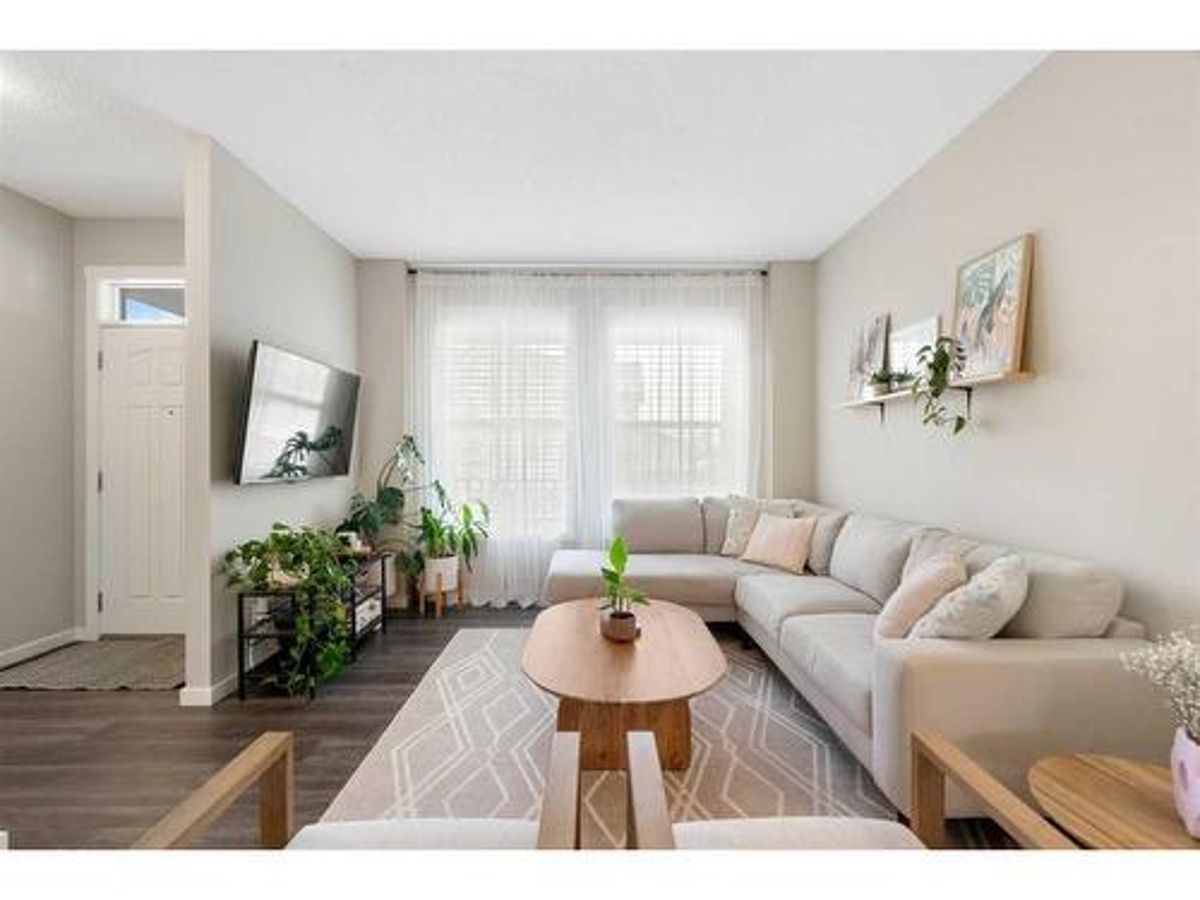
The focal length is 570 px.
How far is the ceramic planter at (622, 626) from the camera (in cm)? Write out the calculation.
Opposite edges: (600, 627), (640, 627)
Real size ≈ 16.1 cm
Apparent size = 640 - 600 = 40 px
Distance = focal length * real size / apparent size = 570 * 16.1 / 40 = 229.4 cm
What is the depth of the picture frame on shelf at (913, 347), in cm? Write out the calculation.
Opposite edges: (934, 315), (901, 388)
Real size ≈ 42.2 cm
Apparent size = sqrt((934 - 901)^2 + (388 - 315)^2) = 80 px
Distance = focal length * real size / apparent size = 570 * 42.2 / 80 = 300.7 cm
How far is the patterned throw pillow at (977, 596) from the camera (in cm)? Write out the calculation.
Opposite edges: (911, 638), (1021, 556)
Real size ≈ 42.8 cm
Apparent size = sqrt((1021 - 911)^2 + (638 - 556)^2) = 137 px
Distance = focal length * real size / apparent size = 570 * 42.8 / 137 = 178.1 cm
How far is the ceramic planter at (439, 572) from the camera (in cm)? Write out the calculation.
Opposite edges: (422, 574), (459, 574)
Real size ≈ 26.6 cm
Apparent size = 459 - 422 = 37 px
Distance = focal length * real size / apparent size = 570 * 26.6 / 37 = 409.8 cm
